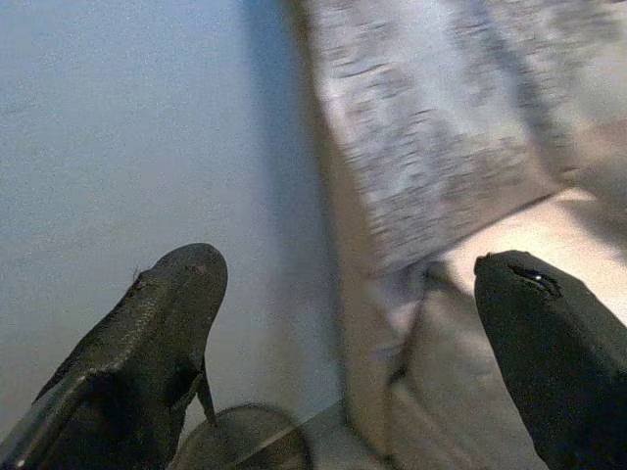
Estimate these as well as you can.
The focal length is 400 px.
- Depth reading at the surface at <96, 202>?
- approximately 50.2 cm
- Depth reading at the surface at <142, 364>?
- approximately 6.4 cm
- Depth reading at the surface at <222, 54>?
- approximately 50.1 cm
